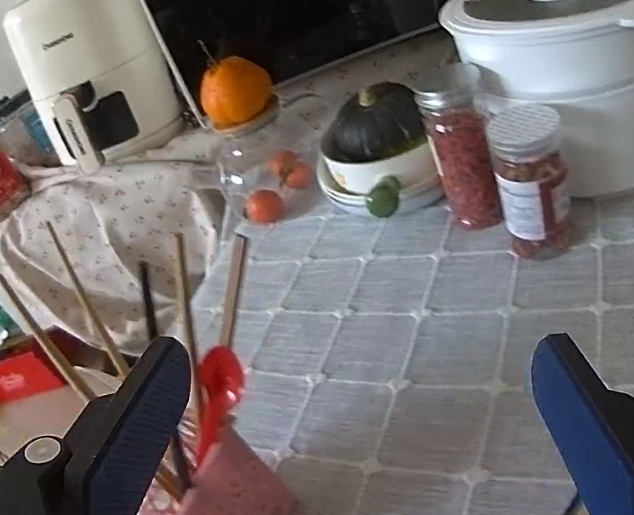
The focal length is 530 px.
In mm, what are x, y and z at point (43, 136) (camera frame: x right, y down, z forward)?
(-461, -189, 776)

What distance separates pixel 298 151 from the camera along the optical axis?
62.4 cm

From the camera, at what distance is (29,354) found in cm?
99.8

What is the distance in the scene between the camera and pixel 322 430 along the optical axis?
0.373 meters

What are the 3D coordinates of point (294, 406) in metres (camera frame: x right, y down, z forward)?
(-0.019, 0.117, 0.402)

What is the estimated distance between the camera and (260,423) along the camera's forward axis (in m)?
0.401

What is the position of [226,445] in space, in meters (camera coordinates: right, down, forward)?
(-0.051, 0.105, 0.277)

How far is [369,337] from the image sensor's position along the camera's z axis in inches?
16.76

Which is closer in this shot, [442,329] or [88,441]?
[88,441]

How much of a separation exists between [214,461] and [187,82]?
0.490 m

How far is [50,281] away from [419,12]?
680 mm

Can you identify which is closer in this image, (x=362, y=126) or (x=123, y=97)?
(x=362, y=126)

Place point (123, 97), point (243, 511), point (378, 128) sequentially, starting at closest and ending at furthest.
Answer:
point (243, 511), point (378, 128), point (123, 97)

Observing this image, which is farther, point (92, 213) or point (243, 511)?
point (92, 213)

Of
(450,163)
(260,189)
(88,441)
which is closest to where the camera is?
(88,441)

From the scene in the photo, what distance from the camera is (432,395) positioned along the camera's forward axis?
36.0cm

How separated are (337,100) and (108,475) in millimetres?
627

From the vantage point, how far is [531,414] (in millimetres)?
314

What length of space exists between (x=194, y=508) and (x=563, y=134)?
37.5 cm

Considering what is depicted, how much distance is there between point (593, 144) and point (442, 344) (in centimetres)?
20.4

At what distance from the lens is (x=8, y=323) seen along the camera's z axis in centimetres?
84.6

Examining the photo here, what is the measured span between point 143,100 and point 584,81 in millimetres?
581

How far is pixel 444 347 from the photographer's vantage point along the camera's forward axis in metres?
0.386
